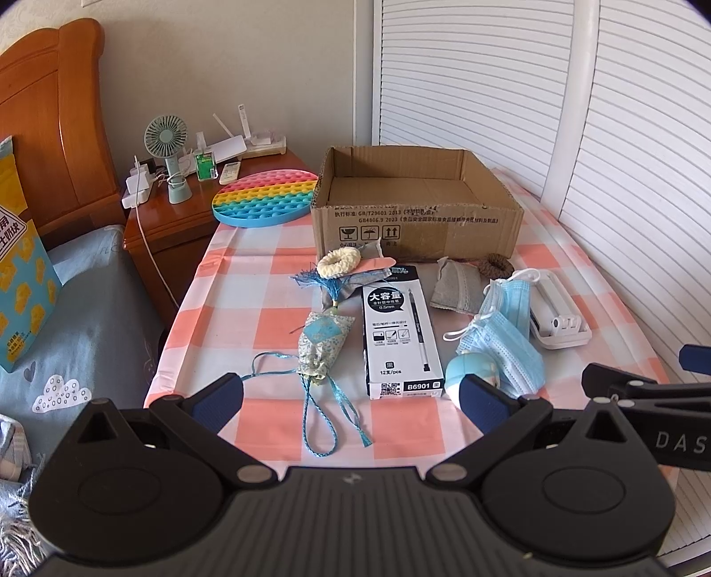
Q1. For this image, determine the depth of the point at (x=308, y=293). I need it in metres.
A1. 0.37

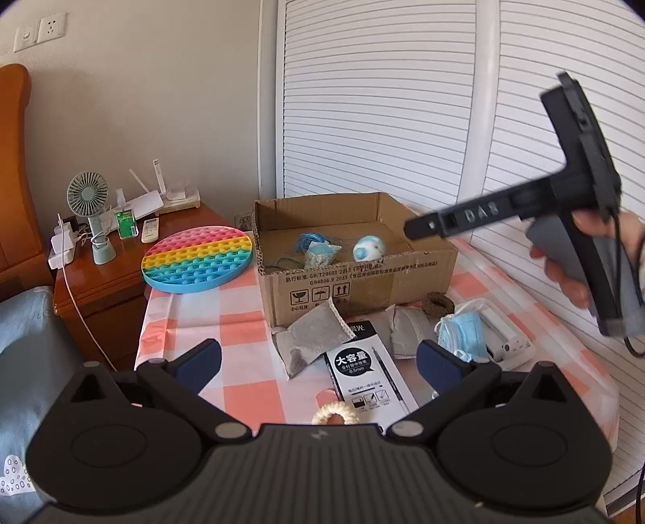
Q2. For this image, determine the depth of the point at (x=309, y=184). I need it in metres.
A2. 1.00

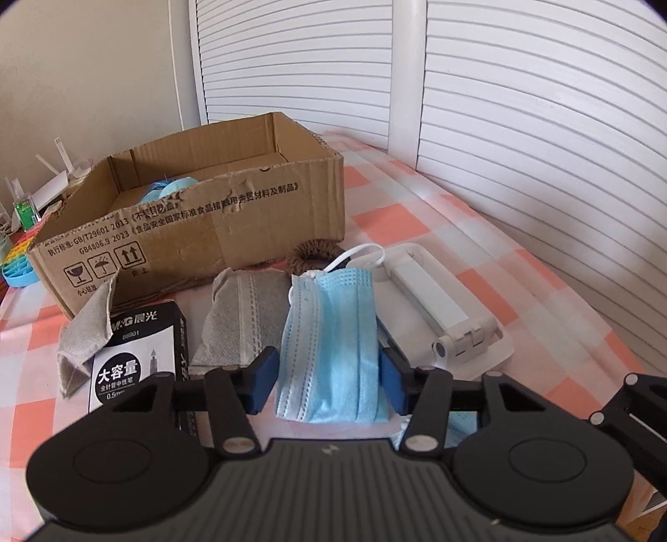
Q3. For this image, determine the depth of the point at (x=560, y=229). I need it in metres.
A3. 0.31

